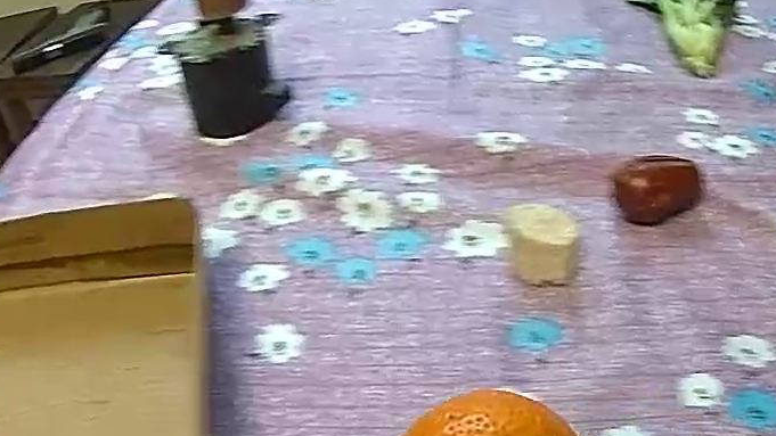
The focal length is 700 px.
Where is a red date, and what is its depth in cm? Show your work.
Position in the image: (655, 189)
Edge pixels: (645, 155), (671, 219)
Apparent size = sqrt((671 - 645)^2 + (219 - 155)^2) = 69 px
Actual size: about 3.2 cm
Depth = focal length * actual size / apparent size = 700 * 3.2 / 69 = 32.5 cm
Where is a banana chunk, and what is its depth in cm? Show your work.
Position in the image: (541, 244)
Edge pixels: (541, 204), (541, 286)
Apparent size = 286 - 204 = 82 px
Actual size: about 3.6 cm
Depth = focal length * actual size / apparent size = 700 * 3.6 / 82 = 30.7 cm
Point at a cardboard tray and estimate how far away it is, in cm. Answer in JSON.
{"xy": [26, 240], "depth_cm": 27.3}
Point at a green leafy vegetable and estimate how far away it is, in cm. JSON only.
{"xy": [684, 10], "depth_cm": 47.4}
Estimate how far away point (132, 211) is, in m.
0.28
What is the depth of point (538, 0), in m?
0.53
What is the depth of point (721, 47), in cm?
48.1
